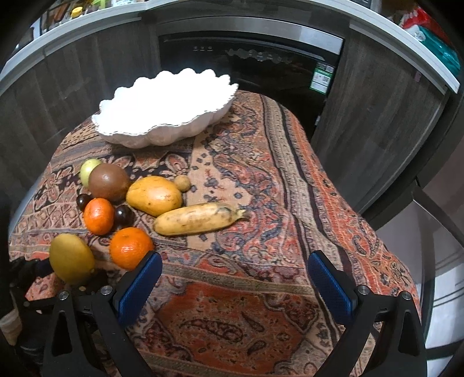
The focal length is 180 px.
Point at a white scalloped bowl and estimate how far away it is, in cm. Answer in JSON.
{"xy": [165, 109], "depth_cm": 33.6}
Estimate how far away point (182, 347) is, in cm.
12.1
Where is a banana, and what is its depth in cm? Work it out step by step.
Position in the image: (202, 217)
Endpoints: (153, 226), (245, 210)
Size in the image = √((245 - 153)² + (226 - 210)²) = 93 px
Real size ≈ 10.2 cm
Depth = focal length · real size / size in the image = 180 · 10.2 / 93 = 19.7 cm
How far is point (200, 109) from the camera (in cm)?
32.6
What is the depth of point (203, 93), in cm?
33.9
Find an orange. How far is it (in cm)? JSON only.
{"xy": [129, 245], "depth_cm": 14.3}
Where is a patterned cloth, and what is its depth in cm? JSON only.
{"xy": [234, 304], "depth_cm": 14.8}
